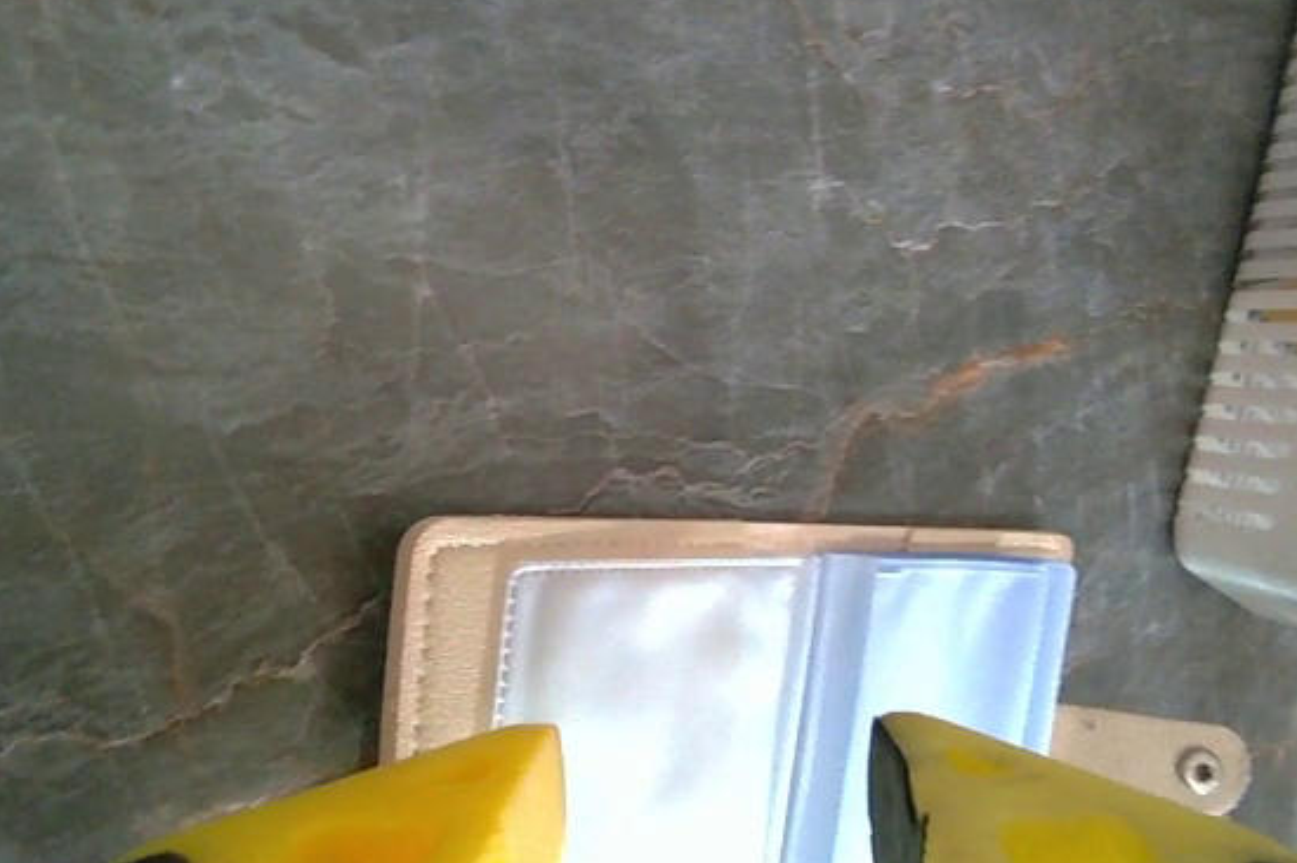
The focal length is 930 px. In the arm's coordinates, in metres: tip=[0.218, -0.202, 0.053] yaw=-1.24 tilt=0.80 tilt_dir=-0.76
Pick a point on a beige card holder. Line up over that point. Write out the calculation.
Beige card holder: pixel (458, 562)
Spot straight below the gripper: (517, 663)
Error right in the image ≈ -0.007 m
Error up in the image ≈ 0.015 m
Image right, in the arm's axes = (cos(yaw), sin(yaw)) = (cos(-1.24), sin(-1.24)) = (0.325, -0.946)
Image up, in the arm's axes = (-sin(yaw), cos(yaw)) = (0.946, 0.325)
Move = error right * image right + error up * image up = -0.007 * (0.325, -0.946) + 0.015 * (0.946, 0.325) = (0.012, 0.011) m
New position = tip + move = (0.218, -0.202) + (0.012, 0.011) = (0.230, -0.191) m
Length of the move = sqrt(0.012^2 + 0.011^2) = 0.016 m
Lined up to begin with (within 0.02 m)? 0.016 < 0.02, so yes
